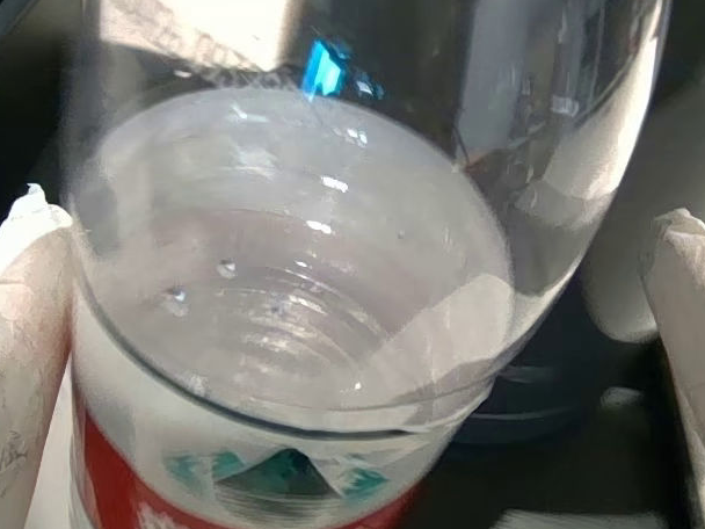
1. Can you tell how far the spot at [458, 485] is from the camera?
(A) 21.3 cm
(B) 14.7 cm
(A) 21.3 cm
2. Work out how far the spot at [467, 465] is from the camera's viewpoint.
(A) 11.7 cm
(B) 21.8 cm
(B) 21.8 cm
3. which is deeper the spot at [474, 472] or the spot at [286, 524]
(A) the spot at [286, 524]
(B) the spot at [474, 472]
(B) the spot at [474, 472]
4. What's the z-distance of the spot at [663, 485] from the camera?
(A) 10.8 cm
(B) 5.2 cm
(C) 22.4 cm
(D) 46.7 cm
(C) 22.4 cm
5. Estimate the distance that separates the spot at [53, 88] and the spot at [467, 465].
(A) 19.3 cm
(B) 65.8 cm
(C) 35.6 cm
(A) 19.3 cm
